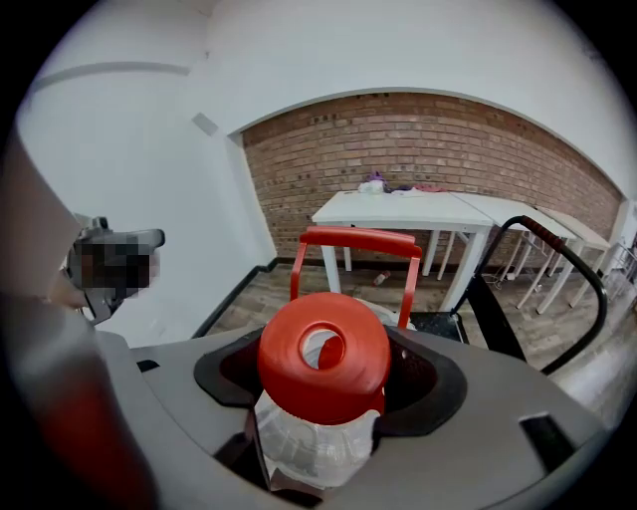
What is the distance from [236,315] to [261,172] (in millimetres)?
1307

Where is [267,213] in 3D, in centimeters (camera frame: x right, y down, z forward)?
(-60.1, -41.6, 144.2)

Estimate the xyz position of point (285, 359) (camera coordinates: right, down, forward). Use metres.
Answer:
(-0.024, 0.062, 0.076)

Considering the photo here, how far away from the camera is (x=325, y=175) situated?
1089 mm

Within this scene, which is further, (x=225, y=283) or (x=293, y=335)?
(x=225, y=283)

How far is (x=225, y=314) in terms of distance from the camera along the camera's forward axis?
3.888 ft

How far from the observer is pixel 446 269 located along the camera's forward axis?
1194 mm

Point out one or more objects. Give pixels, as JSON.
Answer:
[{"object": "red cap", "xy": [323, 356]}, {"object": "red handle", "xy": [357, 243]}]

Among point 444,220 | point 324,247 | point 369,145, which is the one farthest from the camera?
point 369,145

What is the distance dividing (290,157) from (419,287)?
1.524 meters

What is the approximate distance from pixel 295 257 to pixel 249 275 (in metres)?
0.546

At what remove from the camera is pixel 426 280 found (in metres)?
1.196

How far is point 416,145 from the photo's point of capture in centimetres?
79.3

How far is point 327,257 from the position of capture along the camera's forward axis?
0.806 m

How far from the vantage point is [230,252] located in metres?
1.290

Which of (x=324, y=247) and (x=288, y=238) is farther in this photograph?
(x=288, y=238)

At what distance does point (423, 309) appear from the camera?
0.978 m

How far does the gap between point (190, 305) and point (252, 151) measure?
4.594ft
